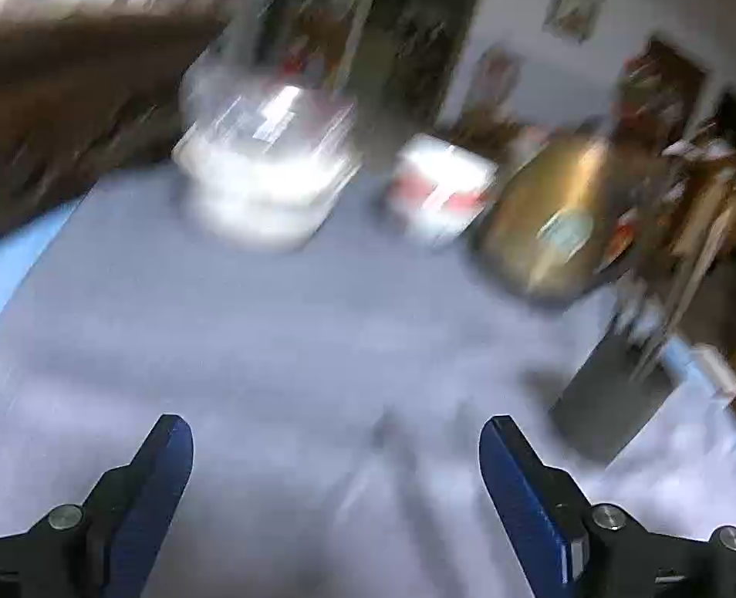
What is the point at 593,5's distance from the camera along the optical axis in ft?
12.033

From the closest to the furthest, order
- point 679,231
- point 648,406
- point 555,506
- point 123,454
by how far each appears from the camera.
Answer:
point 555,506 → point 123,454 → point 648,406 → point 679,231

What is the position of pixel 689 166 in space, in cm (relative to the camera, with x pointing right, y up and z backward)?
(216.8, 87.2, -255.2)

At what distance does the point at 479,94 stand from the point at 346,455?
15.148ft

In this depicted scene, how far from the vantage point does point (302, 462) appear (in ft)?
0.894

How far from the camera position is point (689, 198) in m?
2.625

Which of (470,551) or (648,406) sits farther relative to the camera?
(648,406)

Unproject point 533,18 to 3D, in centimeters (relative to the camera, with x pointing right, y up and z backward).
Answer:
(165.5, 269.8, -381.7)

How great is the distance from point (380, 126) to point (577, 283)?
3.711 m

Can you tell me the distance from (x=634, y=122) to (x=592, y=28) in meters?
1.111

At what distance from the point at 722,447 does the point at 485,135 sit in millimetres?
4326

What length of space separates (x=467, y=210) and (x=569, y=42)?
458.9 cm

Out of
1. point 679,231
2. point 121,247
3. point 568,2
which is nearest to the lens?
point 121,247

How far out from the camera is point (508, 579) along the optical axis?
0.244 metres

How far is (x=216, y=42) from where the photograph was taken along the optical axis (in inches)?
29.47

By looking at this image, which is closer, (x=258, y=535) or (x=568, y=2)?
(x=258, y=535)

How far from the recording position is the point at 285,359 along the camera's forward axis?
0.344 metres

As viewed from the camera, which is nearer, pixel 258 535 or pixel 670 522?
pixel 258 535

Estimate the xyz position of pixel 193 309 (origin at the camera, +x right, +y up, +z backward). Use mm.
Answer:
(-137, -8, -355)

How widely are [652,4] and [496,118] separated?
2.279m

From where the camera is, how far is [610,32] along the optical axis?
3.803 metres

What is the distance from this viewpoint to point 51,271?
0.322 m

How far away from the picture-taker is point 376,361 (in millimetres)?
377
